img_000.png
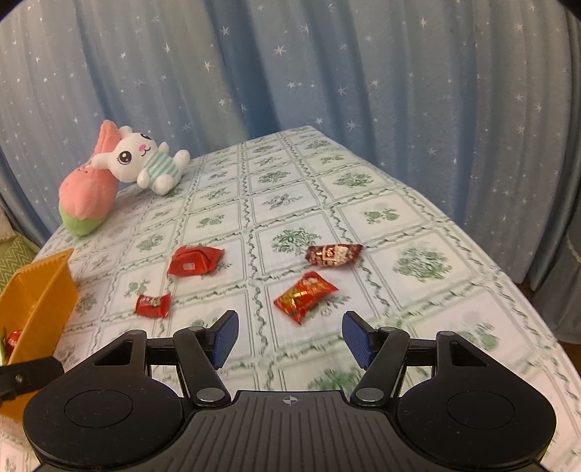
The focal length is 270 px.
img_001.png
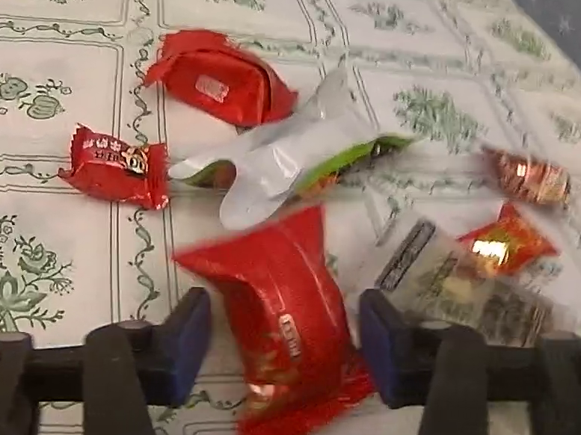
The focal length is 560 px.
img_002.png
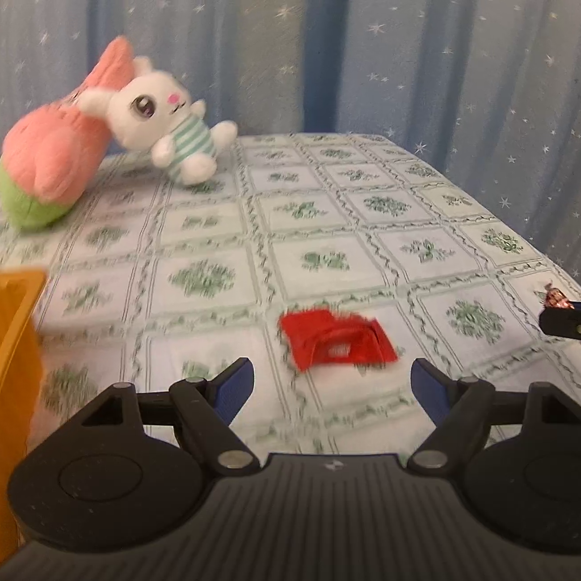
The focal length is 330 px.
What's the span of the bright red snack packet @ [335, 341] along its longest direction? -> 6.5 cm.
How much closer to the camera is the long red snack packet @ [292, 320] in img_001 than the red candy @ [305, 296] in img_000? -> 6.4 cm.
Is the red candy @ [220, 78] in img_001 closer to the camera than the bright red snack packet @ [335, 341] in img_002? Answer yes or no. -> No.
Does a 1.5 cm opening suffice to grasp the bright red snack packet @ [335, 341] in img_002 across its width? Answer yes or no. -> No.
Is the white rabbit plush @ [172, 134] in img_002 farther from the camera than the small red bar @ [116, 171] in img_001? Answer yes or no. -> Yes.
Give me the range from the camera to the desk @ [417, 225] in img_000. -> 26.5 cm.
